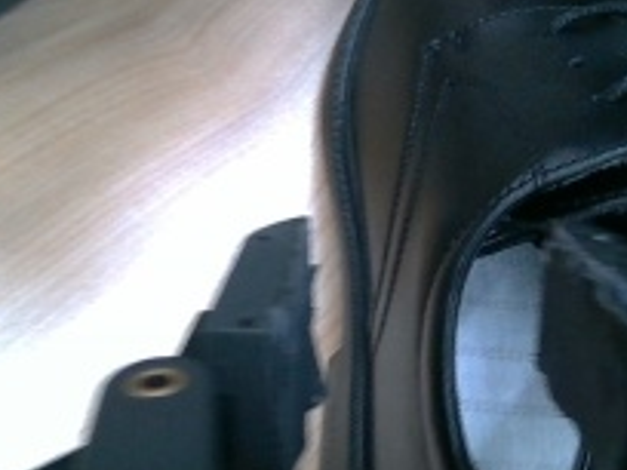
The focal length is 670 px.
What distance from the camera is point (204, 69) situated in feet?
0.741

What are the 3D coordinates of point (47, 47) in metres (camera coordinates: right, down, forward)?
(-0.082, -0.058, 0.216)

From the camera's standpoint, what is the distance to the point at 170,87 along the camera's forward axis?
0.221 metres

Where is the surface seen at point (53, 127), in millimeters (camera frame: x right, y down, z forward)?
(-77, -32, 207)

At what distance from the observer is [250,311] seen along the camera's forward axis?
0.081 metres

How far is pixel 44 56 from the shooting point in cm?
21.5

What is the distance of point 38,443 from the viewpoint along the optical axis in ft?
0.577

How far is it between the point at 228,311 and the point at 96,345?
119 mm

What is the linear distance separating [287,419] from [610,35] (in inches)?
4.82

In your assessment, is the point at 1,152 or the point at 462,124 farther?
the point at 1,152

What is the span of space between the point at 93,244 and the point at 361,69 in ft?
0.325

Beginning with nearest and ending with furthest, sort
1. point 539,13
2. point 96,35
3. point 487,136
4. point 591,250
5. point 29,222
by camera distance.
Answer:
1. point 591,250
2. point 487,136
3. point 539,13
4. point 29,222
5. point 96,35

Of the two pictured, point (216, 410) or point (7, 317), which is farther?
point (7, 317)

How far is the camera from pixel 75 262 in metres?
0.195

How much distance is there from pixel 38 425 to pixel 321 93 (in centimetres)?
13.5

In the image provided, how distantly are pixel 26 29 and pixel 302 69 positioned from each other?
0.088 meters

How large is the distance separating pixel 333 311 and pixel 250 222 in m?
0.038

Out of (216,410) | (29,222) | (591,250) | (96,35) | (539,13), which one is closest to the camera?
(216,410)

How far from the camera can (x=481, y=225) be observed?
0.358 feet

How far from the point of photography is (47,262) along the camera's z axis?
0.193 m

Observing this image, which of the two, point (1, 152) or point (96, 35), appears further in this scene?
point (96, 35)

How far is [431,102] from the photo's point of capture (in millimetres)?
163

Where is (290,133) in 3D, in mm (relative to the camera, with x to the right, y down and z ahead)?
(-7, -33, 224)
